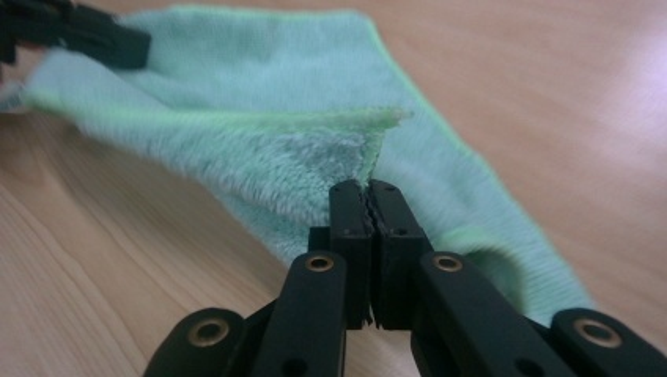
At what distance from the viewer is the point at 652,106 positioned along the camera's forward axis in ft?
0.628

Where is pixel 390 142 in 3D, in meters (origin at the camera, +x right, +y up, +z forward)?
(0.031, 0.025, 0.185)

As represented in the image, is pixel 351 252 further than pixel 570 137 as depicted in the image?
No

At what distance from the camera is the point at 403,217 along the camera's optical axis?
0.274 feet

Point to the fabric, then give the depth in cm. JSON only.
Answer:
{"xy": [315, 157], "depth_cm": 12.8}

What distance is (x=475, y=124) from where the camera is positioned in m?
0.192

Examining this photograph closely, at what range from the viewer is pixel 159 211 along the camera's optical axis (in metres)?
0.170

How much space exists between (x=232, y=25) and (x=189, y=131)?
0.121m

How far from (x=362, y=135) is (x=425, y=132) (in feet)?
0.251

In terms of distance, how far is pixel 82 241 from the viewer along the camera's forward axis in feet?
0.533

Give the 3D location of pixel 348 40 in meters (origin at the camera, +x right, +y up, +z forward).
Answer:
(0.011, 0.105, 0.241)

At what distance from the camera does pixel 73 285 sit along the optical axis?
5.85 inches

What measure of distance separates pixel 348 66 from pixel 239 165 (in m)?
0.125

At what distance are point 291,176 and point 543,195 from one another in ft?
0.389

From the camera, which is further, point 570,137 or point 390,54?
point 390,54

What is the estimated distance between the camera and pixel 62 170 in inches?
7.60

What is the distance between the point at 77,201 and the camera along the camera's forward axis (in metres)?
0.178

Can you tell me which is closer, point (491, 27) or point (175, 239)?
point (175, 239)
